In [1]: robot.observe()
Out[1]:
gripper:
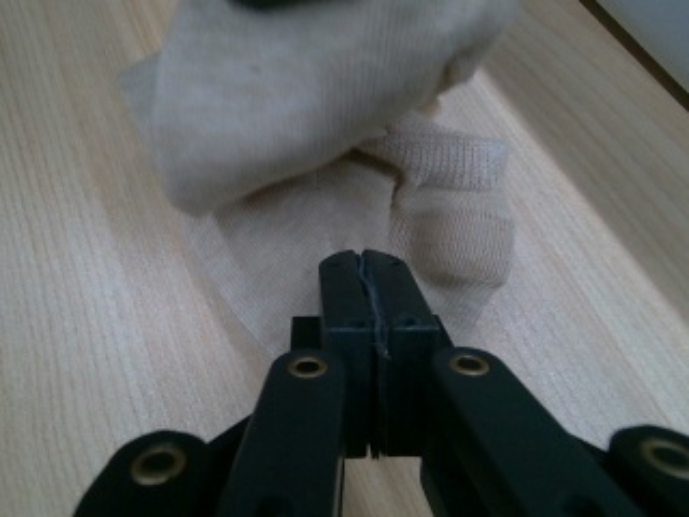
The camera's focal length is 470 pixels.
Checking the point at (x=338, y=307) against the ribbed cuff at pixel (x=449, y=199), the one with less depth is the point at (x=338, y=307).
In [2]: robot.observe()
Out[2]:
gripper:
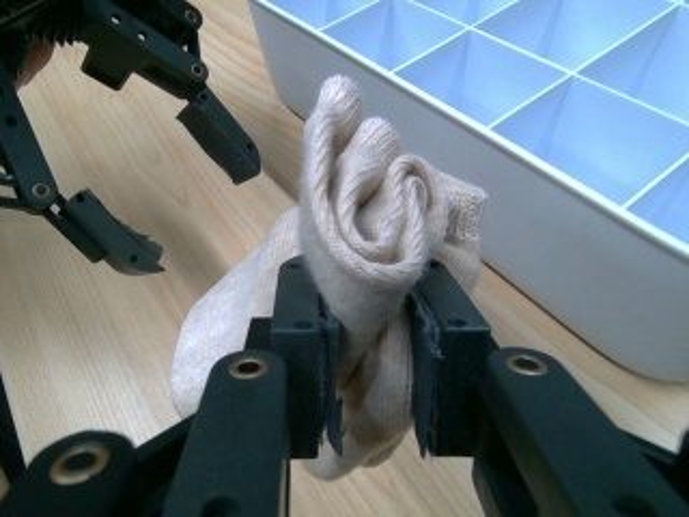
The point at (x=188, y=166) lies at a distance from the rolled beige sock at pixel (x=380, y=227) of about 245 mm.
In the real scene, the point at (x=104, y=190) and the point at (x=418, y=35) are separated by 219 mm, point to point.
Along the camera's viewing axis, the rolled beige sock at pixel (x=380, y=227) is 83 mm out.
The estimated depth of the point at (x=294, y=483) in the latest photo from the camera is 180 mm.
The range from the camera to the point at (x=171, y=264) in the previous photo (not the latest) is 120 mm.
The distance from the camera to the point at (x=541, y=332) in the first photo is 117 mm.
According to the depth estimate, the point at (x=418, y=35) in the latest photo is 282 mm from the camera.
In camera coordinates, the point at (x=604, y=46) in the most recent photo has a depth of 281 mm.
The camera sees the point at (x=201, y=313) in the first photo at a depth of 115 mm.
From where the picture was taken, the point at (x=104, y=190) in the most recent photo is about 293 mm away.
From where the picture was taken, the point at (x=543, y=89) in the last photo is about 235 mm away.
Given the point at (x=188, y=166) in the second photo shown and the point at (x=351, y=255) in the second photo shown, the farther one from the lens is the point at (x=188, y=166) in the second photo shown.
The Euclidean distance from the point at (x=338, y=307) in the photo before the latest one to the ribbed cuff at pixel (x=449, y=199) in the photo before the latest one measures 50 mm.
